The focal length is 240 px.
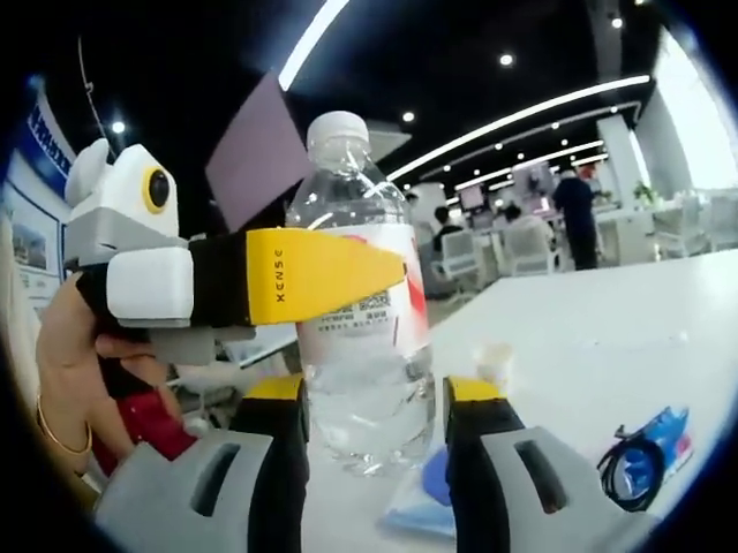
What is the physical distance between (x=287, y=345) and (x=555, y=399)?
582 mm

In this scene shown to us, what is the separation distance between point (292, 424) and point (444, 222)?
10.455 ft

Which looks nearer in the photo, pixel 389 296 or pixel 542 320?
pixel 389 296

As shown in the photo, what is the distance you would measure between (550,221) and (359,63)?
2.87m

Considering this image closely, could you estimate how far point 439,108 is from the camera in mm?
2874

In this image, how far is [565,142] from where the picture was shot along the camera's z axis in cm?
372.2

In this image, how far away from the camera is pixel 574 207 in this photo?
1.76 m

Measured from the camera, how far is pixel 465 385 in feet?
0.29

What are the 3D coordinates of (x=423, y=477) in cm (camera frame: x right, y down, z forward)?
(5.9, 24.8, 21.2)

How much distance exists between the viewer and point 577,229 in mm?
1816

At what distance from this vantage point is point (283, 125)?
0.50 m

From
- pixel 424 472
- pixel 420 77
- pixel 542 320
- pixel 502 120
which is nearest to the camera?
pixel 424 472

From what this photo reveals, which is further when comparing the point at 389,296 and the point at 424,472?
the point at 424,472

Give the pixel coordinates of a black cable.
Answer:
(646, 455)

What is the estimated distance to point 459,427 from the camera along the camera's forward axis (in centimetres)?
6.4

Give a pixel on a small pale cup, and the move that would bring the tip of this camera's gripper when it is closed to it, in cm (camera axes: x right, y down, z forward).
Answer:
[496,363], offset (17.8, 8.7, 20.0)

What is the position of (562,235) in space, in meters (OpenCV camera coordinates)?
(2.086, -0.401, 2.119)

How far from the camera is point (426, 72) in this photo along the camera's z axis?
2076 millimetres

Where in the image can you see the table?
(600, 334)

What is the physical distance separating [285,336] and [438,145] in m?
4.48
